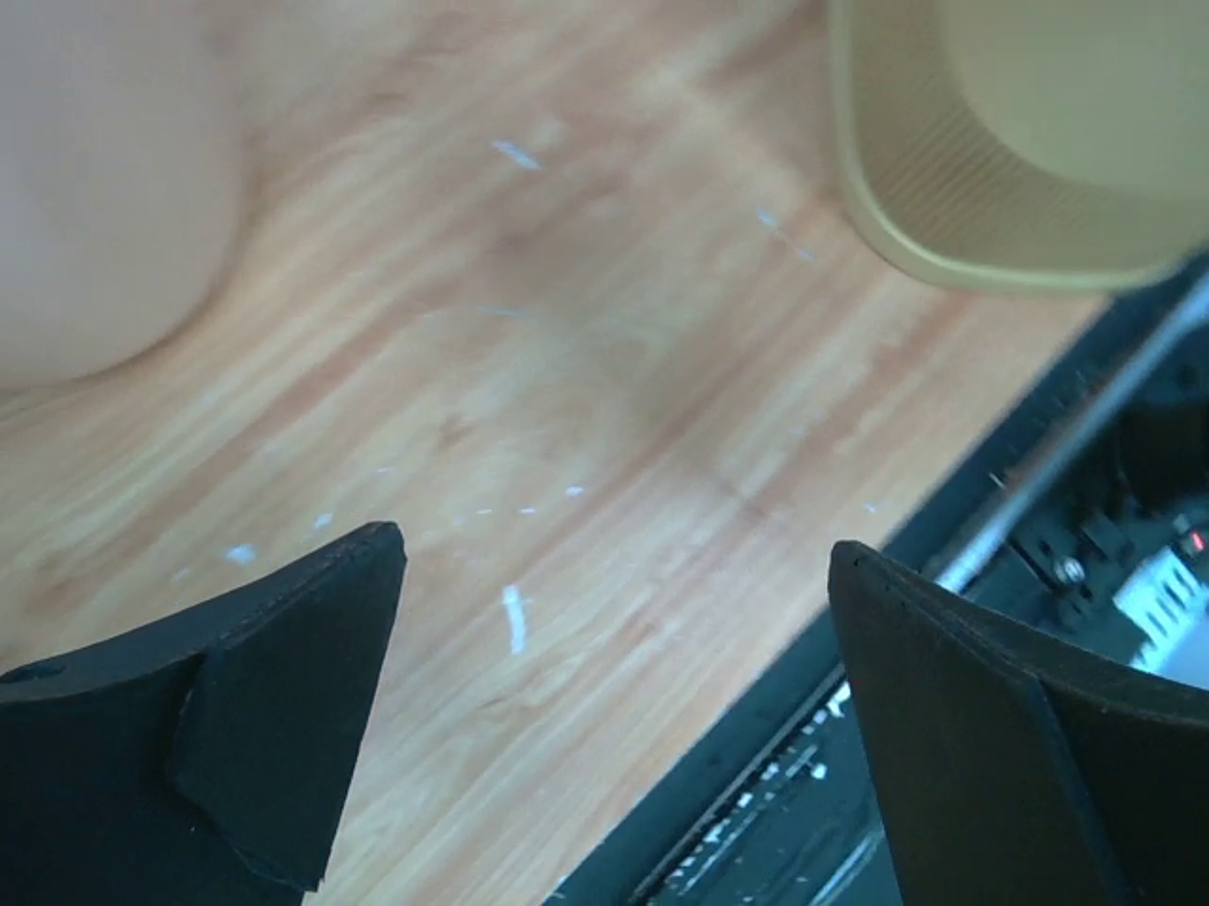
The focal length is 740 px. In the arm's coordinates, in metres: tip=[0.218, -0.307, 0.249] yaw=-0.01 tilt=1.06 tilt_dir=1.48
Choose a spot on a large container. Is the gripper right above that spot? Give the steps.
Large container: at (119, 133)
Where the gripper would land: (552, 577)
Offset right in the picture ≈ -0.230 m
Offset up in the picture ≈ 0.217 m
Picture right, in the arm's axes = (cos(yaw), sin(yaw)) = (cos(-0.01), sin(-0.01)) = (1.000, -0.010)
Picture up, in the arm's axes = (-sin(yaw), cos(yaw)) = (0.010, 1.000)
Move = offset right × picture right + offset up × picture up = -0.230 × (1.000, -0.010) + 0.217 × (0.010, 1.000) = (-0.228, 0.219) m
New position = tip + move = (0.218, -0.307) + (-0.228, 0.219) = (-0.010, -0.088) m
Length of the move = √((-0.228)² + 0.219²) = 0.316 m
Lined up (within 0.02 m)? 0.316 ≥ 0.02, so no
